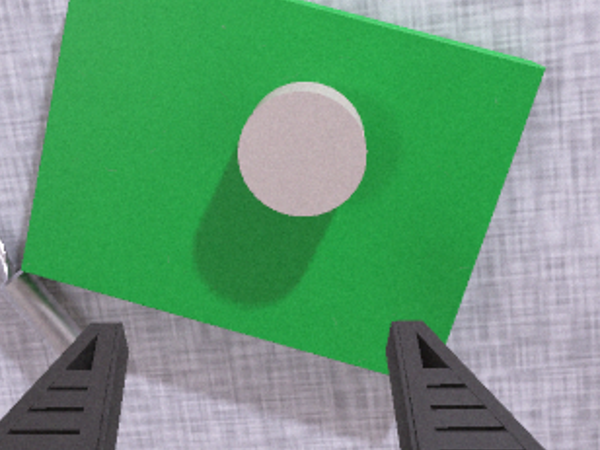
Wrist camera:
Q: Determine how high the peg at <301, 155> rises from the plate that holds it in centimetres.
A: 1.9
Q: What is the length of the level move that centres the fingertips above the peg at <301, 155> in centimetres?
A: 1.3
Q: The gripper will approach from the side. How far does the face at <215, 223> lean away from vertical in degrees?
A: 90
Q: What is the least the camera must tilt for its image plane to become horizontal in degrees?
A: 20
